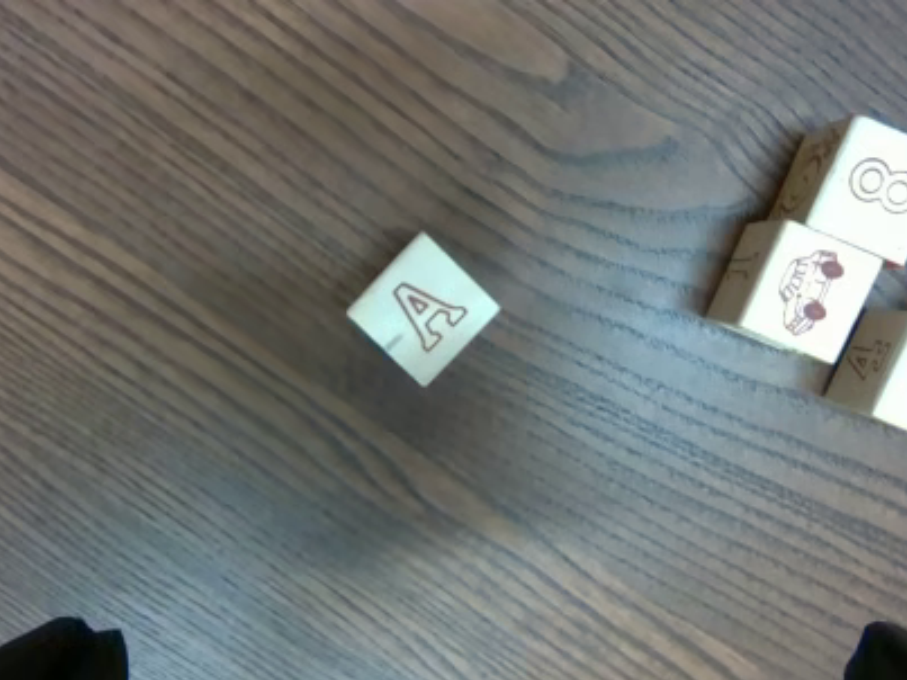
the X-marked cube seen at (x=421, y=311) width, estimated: 1.1 inches
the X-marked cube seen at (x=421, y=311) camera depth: 7.6 inches
